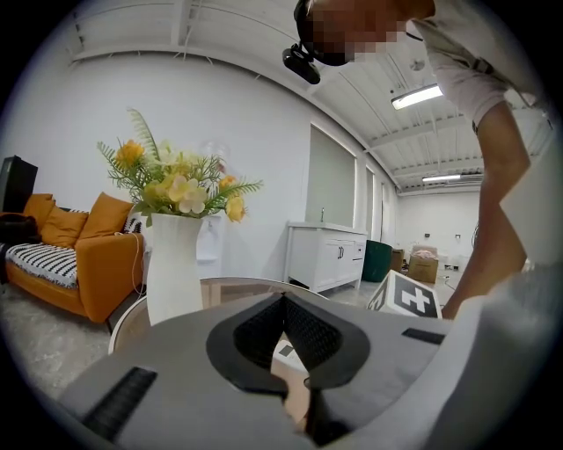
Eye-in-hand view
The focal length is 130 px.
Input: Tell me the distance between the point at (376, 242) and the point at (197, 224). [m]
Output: ~2.20 metres
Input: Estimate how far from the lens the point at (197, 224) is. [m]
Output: ~0.17 metres
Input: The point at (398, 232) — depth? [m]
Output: ~3.86 metres
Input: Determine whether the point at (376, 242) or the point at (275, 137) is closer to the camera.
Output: The point at (275, 137)
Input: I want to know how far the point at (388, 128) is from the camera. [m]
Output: ~1.90 metres
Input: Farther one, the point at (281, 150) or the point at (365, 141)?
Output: The point at (365, 141)
